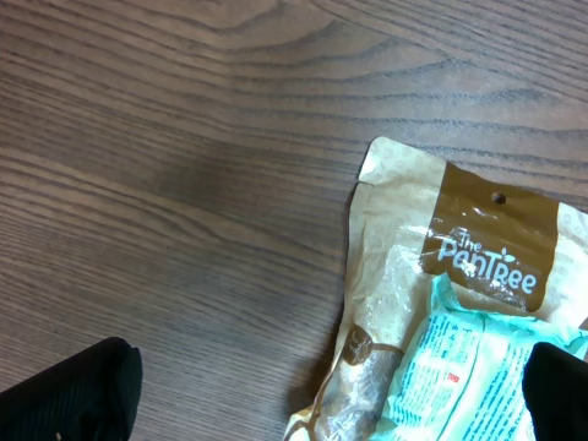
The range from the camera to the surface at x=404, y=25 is 208 millimetres.
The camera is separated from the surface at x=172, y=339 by 257 millimetres.
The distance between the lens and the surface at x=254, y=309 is 248 millimetres.
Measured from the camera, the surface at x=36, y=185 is 245 millimetres away.
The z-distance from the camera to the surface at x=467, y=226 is 204 millimetres.
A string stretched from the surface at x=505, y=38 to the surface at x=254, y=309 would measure 210 millimetres.
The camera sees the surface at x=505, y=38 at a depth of 204 millimetres.
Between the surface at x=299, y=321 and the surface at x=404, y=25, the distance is 180 millimetres.
